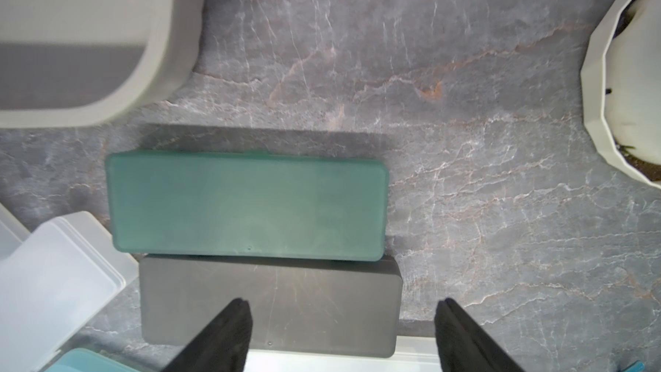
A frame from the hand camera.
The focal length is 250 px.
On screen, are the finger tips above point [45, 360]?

Yes.

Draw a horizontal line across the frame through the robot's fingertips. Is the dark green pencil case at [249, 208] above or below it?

The dark green pencil case at [249, 208] appears above the robot's fingertips in the frame.

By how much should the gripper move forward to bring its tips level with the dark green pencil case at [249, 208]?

I'd say 0.079 m.

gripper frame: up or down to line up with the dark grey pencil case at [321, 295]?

Move the gripper down.

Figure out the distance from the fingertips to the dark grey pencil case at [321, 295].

I'd put it at 0.093 m.

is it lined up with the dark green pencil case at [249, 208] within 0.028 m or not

no

